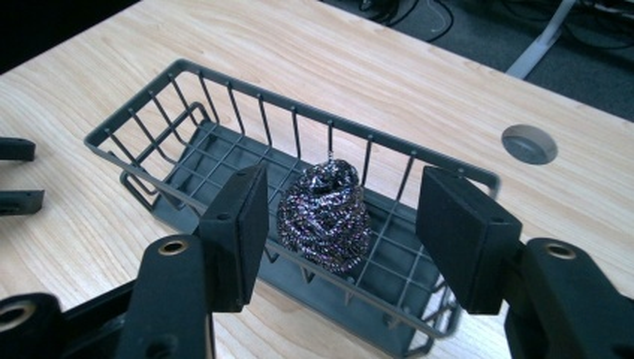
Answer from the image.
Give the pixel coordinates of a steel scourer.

323,214

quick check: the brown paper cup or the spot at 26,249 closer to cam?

No brown paper cup in this image.

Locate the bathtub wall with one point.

Not in view.

